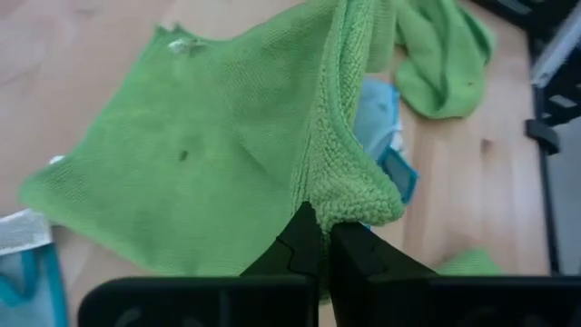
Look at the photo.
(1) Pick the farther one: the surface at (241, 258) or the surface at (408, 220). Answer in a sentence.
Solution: Comparing the surface at (241, 258) with the surface at (408, 220), the object at greater depth is the surface at (408, 220).
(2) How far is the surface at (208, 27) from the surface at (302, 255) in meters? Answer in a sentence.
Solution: The vector from the surface at (208, 27) to the surface at (302, 255) has a length of 0.272 meters.
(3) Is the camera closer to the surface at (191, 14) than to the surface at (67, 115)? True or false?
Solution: False
